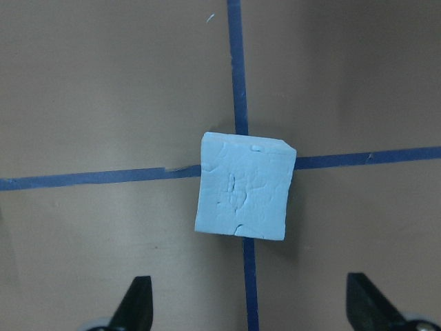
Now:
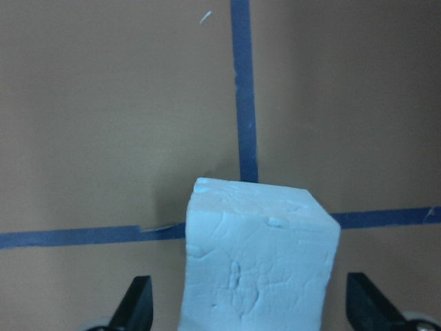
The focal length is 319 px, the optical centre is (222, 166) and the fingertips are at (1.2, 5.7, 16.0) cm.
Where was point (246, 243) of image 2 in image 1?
[238, 162]
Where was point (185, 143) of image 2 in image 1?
[197, 108]
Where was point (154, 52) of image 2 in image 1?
[175, 43]
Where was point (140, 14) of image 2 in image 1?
[165, 16]
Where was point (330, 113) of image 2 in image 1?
[298, 85]
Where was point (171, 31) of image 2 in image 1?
[187, 28]
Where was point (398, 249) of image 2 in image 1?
[348, 182]
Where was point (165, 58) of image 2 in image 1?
[182, 46]
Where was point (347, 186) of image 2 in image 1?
[311, 137]
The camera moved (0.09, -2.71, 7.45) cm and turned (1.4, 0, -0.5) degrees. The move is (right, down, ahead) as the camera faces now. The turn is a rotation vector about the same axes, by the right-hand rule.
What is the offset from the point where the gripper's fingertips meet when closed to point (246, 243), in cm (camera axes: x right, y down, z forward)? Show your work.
Same point in image 1: (238, 162)
Lens distortion: small
Without the rotation = (238, 162) rotated by (-1.4, 0, 0.5) degrees = (238, 170)
Shift in y = 170 - 243 = -73 px
Pixels from centre = 170 - 166 = 4 px
Depth = (focal length * move down - pixels from centre * move ahead) / shift = (319 * (-2.71) - 4 * 7.45) / (-73) = (-864.49 - 29.8) / (-73) = -894.29 / (-73) = 12.3 cm
Right of the camera = (x - centre x) * depth / focal length = (246 - 222) * 12.3 / 319 = 0.9 cm
Down from the camera = (y - centre y) * depth / focal length = (243 - 166) * 12.3 / 319 = 3.0 cm
From the fingertips = (right, down, depth) - fingertips = (0.9, 3.0, 12.3) - (1.2, 5.7, 16.0) = (-0.3, -2.7, -3.7) cm
Would the fingertips close on that exact spot? no
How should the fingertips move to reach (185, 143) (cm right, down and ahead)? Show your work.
Same point in image 1: (197, 108)
Lens distortion: small
Without the rotation = (197, 108) rotated by (-1.4, 0, 0.5) degrees = (198, 116)
Shift in y = 116 - 143 = -27 px
Pixels from centre = 116 - 166 = -50 px
Depth = (focal length * move down - pixels from centre * move ahead) / shift = (319 * (-2.71) - (-50) * 7.45) / (-27) = (-864.49 - (-372.5)) / (-27) = -491.99 / (-27) = 18.2 cm
Right of the camera = (x - centre x) * depth / focal length = (185 - 222) * 18.2 / 319 = -2.1 cm
Down from the camera = (y - centre y) * depth / focal length = (143 - 166) * 18.2 / 319 = -1.3 cm
From the fingertips = (right, down, depth) - fingertips = (-2.1, -1.3, 18.2) - (1.2, 5.7, 16.0) = (-3.3, -7.0, 2.2) cm
Would the fingertips close on that exact spot? no
